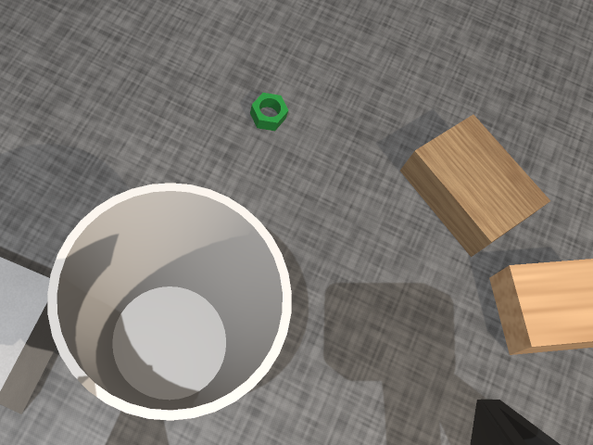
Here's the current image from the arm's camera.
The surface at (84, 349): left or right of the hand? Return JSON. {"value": "left"}
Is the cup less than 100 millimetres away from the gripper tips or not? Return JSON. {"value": false}
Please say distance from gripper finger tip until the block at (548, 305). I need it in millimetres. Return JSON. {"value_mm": 220}
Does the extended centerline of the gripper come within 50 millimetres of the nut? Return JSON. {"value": true}
